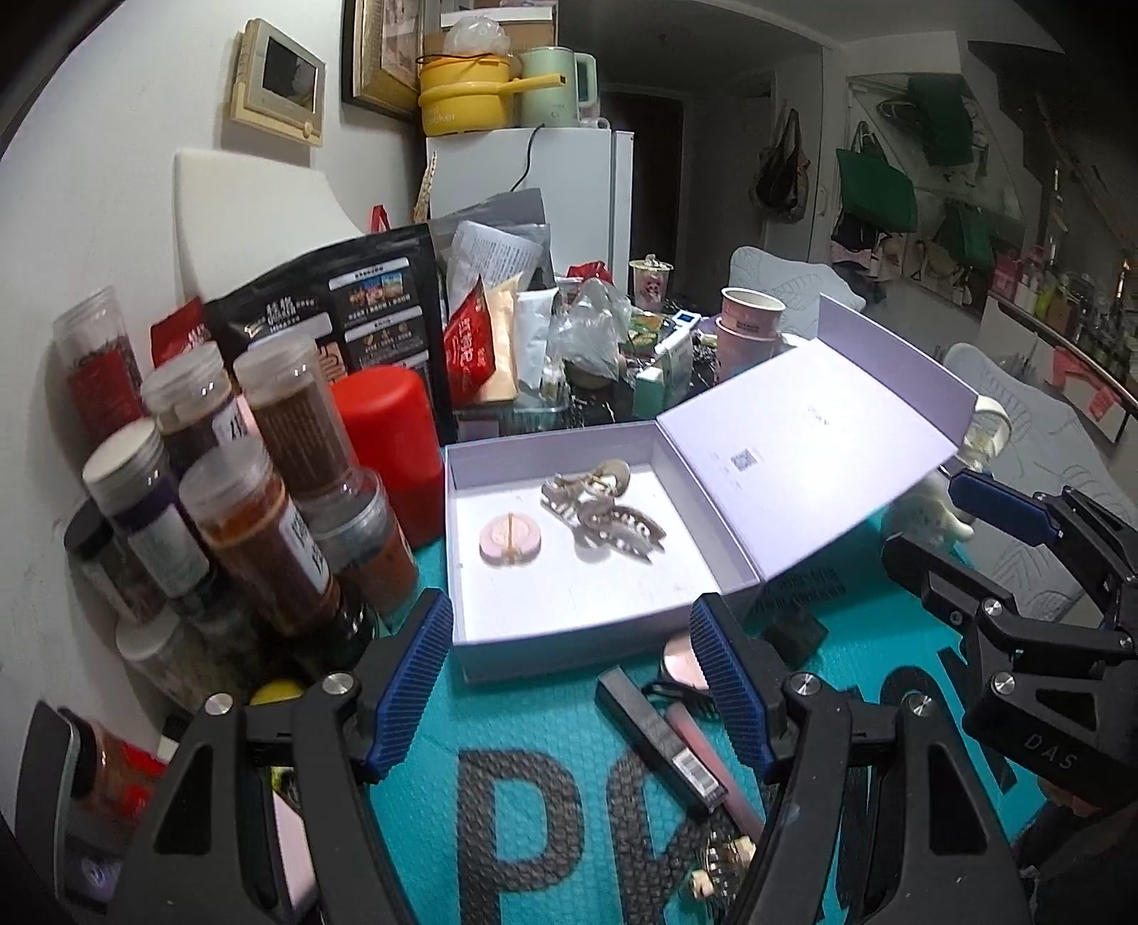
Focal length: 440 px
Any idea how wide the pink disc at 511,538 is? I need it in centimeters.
5.6 centimeters
